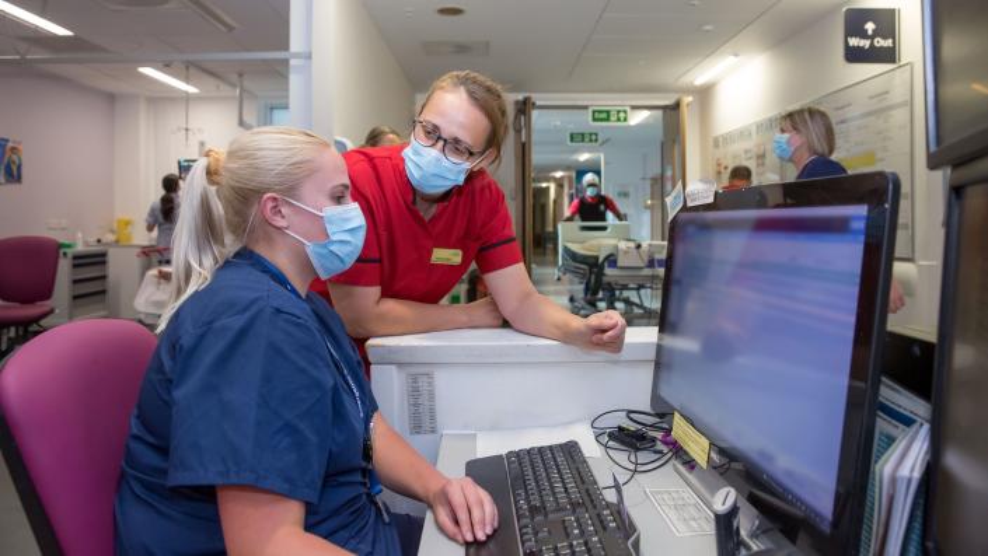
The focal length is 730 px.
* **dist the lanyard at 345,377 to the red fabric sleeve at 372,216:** 410 millimetres
